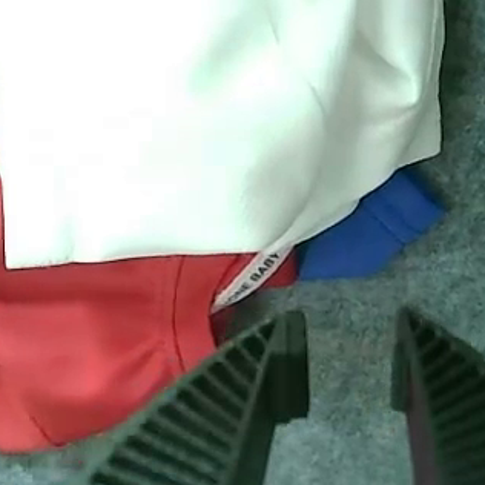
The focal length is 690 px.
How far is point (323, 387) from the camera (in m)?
0.245
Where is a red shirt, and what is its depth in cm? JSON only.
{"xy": [13, 338], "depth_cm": 22.4}
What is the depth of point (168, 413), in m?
0.100
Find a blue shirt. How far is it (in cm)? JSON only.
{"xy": [372, 232], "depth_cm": 23.3}
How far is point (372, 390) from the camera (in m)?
0.242
